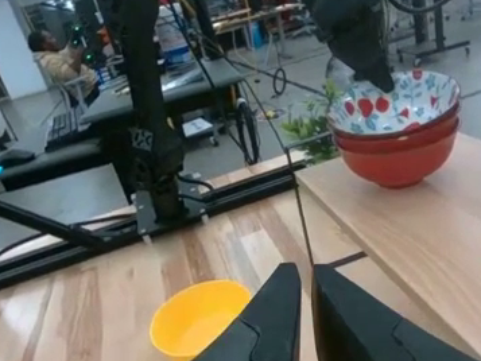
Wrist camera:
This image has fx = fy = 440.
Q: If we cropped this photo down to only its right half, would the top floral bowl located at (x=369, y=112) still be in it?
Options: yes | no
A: yes
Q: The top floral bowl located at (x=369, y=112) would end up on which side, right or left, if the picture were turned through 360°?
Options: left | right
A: right
